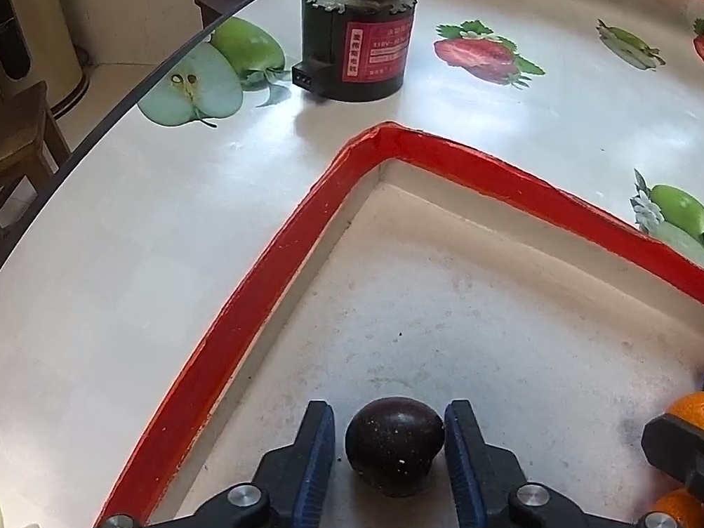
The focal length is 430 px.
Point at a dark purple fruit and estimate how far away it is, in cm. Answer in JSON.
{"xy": [396, 449], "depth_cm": 10.5}
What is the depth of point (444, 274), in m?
0.16
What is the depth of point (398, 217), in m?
0.17
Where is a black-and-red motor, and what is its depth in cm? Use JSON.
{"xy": [361, 45], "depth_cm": 18.0}
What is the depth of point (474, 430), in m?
0.10
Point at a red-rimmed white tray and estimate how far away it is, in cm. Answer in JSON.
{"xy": [283, 270], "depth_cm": 13.1}
